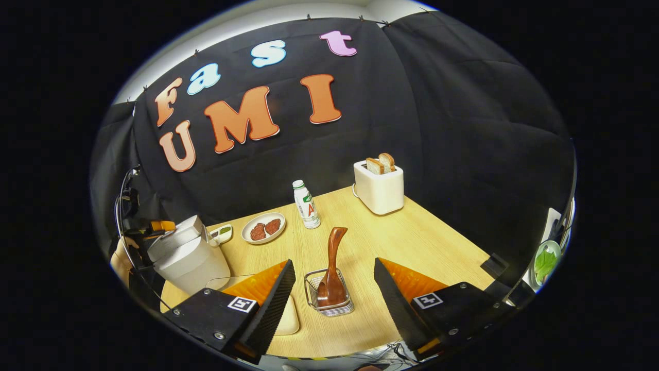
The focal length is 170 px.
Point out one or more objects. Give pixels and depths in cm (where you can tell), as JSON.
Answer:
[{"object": "wire chopstick holder", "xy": [329, 310]}, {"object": "wooden spoon", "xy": [332, 273], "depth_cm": 27.2}, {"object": "white rice cooker", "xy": [188, 257]}]

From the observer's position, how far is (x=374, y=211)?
1.837 feet

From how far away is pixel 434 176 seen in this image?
82.2cm

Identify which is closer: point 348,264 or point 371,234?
point 348,264

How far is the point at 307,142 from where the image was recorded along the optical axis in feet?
2.59

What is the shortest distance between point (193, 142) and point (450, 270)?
3.981 ft

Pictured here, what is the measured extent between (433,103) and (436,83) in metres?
0.14

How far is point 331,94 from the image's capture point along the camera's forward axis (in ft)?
2.30

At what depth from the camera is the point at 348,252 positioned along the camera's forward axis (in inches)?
17.07

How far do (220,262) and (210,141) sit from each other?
0.69 m

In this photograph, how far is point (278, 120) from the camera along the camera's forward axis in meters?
0.71

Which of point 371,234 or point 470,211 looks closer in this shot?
point 371,234

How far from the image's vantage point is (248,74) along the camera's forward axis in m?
0.57

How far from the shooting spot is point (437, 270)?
11.08 inches

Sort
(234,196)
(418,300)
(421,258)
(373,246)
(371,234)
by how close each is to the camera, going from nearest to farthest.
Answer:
(418,300) < (421,258) < (373,246) < (371,234) < (234,196)

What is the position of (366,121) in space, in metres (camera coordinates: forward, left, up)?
(0.788, -0.191, 0.405)

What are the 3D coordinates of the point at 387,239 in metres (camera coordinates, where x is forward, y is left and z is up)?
(0.440, -0.167, -0.168)

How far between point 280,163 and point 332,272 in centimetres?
67.3
